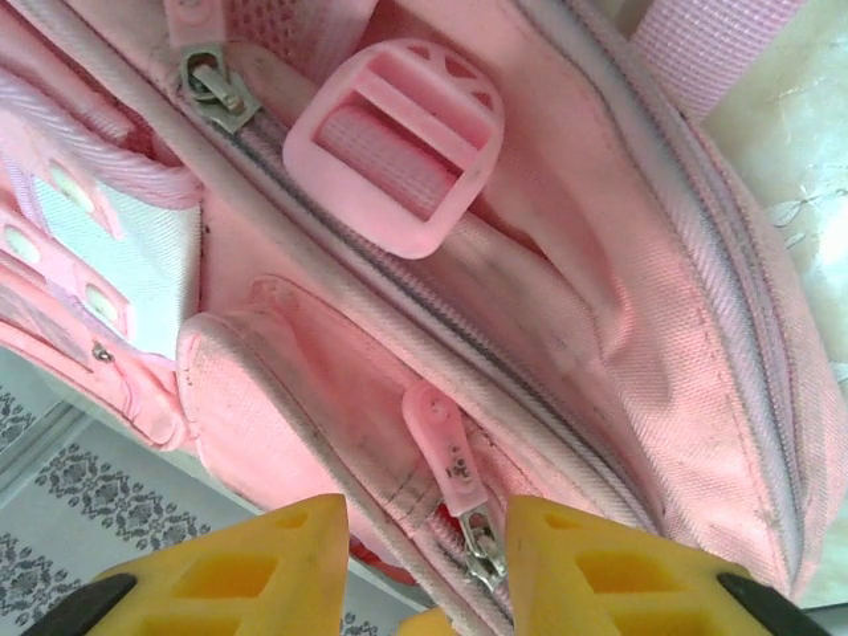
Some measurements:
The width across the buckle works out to 3.6 cm.
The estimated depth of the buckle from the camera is 9.9 cm.
